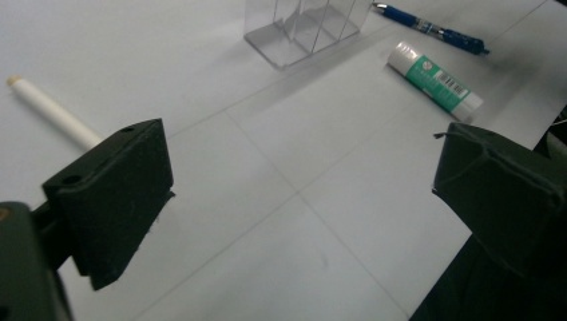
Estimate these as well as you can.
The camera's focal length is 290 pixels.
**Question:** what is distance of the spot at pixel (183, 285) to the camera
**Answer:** Roughly 17.1 centimeters from the viewpoint.

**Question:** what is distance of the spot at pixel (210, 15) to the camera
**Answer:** Roughly 29.7 centimeters from the viewpoint.

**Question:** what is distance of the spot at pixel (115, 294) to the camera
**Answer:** Roughly 16.2 centimeters from the viewpoint.

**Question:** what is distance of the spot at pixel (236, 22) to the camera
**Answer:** Roughly 29.9 centimeters from the viewpoint.

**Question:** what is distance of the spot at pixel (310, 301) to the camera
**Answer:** Roughly 17.8 centimeters from the viewpoint.

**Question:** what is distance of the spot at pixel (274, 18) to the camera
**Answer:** Roughly 24.6 centimeters from the viewpoint.

